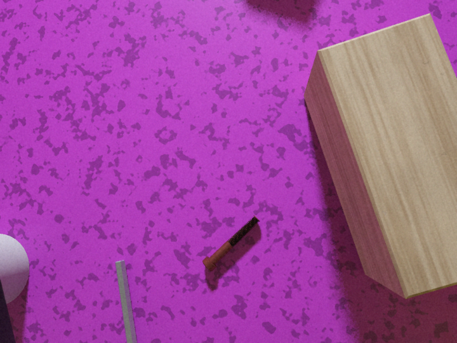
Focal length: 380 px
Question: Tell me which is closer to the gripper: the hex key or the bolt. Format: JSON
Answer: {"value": "bolt"}

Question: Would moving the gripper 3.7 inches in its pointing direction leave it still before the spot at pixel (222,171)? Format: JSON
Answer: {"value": true}

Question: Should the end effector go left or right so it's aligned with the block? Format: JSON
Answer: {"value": "right"}

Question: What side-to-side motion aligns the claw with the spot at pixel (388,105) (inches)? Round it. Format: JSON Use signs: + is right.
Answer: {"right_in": 2}

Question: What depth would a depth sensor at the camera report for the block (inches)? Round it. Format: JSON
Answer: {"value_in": 6}

